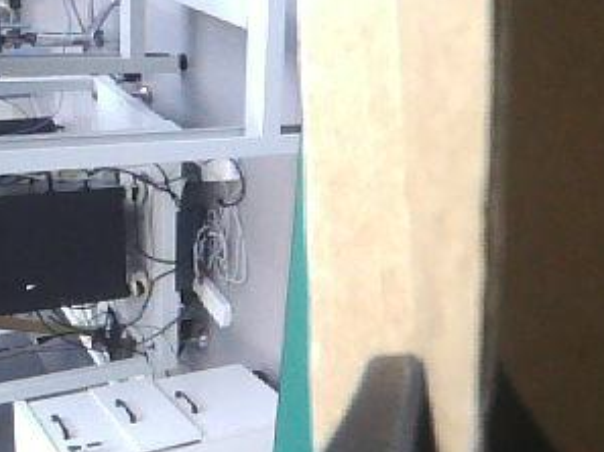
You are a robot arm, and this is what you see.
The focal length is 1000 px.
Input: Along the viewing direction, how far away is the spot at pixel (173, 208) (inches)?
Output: 115 in
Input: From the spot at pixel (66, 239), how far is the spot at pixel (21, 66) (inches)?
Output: 25 in
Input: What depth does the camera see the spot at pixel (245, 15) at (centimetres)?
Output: 232 cm
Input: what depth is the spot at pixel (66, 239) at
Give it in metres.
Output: 2.95 m
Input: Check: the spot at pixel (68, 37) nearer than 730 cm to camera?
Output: yes
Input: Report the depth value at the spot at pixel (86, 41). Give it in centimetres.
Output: 377 cm
